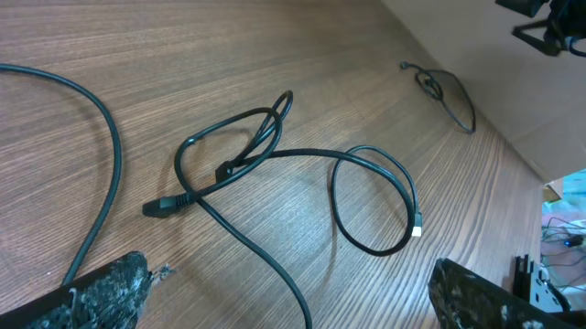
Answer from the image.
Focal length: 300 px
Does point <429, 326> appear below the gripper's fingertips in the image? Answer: yes
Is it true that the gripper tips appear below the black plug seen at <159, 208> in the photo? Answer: yes
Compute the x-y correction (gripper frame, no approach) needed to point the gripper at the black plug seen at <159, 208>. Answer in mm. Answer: 108 left and 65 down
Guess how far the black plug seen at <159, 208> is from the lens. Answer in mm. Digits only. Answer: 240
